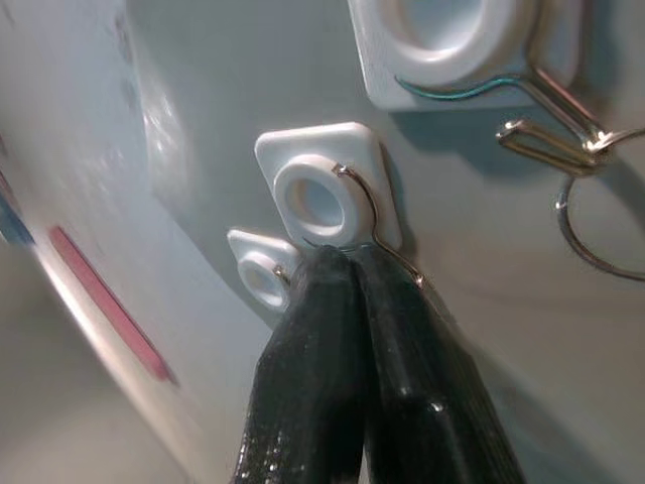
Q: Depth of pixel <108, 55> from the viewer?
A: 20 cm
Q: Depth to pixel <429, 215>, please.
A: 10 cm
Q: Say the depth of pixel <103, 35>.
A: 19 cm
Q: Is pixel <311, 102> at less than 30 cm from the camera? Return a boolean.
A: True
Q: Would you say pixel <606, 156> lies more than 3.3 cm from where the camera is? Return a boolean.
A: True
